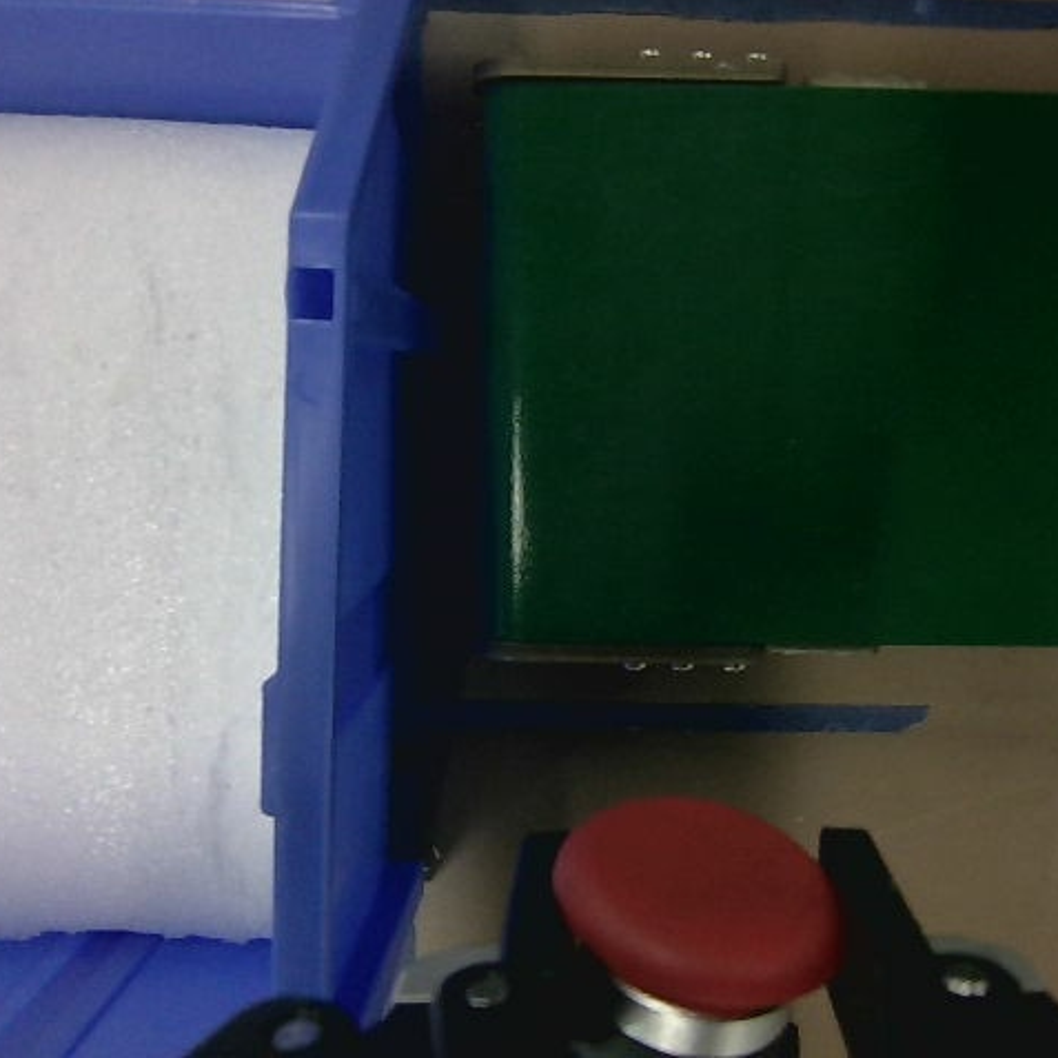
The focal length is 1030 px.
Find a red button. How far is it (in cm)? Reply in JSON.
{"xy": [704, 908], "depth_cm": 12.9}
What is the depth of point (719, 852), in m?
0.14
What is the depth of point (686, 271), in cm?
26.8
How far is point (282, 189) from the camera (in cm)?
30.0
